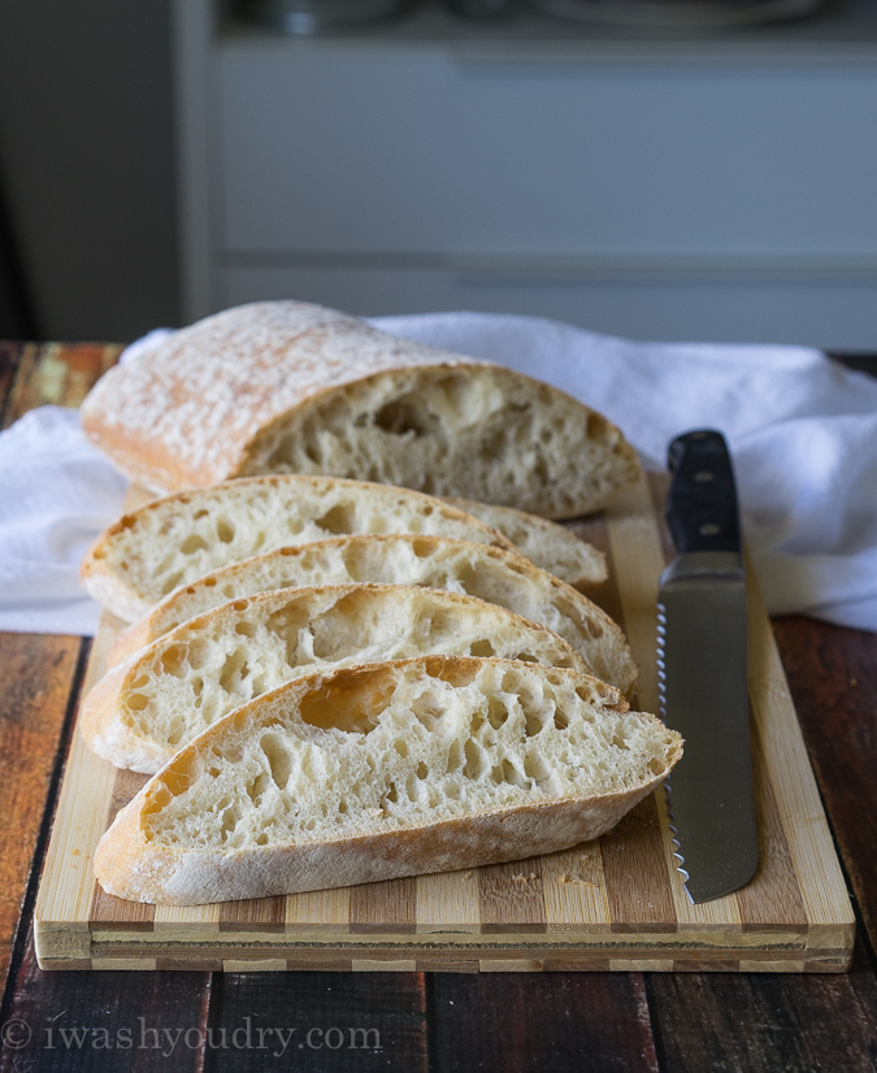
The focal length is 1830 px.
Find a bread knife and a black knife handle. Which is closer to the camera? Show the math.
Bread knife: pixel (708, 670), depth ≈ 76.3 cm
Black knife handle: pixel (702, 494), depth ≈ 86.8 cm
Comparison: 76.3 < 86.8
Closer: bread knife
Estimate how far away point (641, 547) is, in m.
0.882
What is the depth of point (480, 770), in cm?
67.2
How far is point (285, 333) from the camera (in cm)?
90.7
